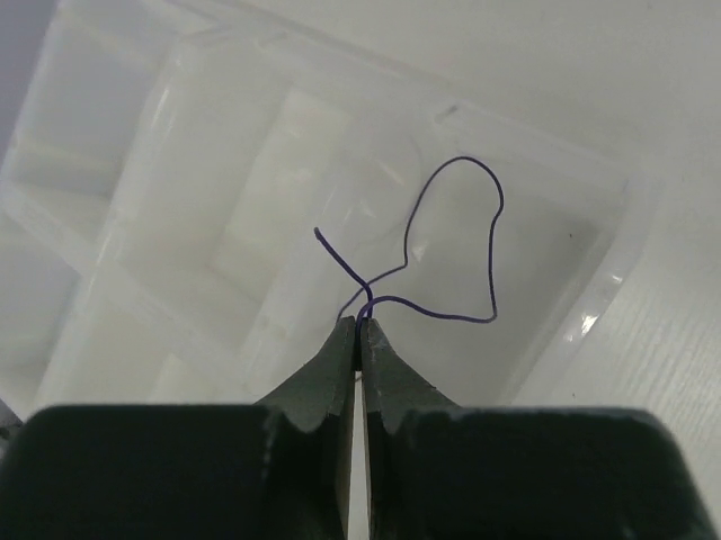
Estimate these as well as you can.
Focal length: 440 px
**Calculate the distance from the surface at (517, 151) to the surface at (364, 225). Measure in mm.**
About 81 mm.

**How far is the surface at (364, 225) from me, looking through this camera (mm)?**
About 217 mm.

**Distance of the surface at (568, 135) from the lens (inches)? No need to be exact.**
About 9 in.

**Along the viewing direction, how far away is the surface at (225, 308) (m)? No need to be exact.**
About 0.27 m.

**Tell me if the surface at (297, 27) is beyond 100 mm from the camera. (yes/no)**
Yes.

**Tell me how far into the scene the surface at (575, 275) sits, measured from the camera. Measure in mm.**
About 232 mm.

